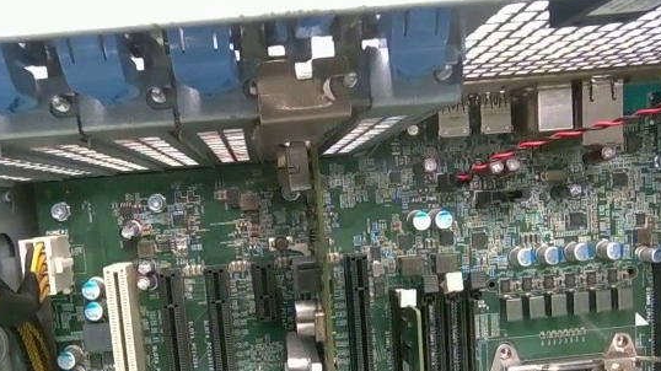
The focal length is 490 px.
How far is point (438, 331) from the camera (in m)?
0.22
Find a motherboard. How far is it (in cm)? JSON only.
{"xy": [489, 294], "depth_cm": 22.1}
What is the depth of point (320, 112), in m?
0.10
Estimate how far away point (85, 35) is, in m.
0.06
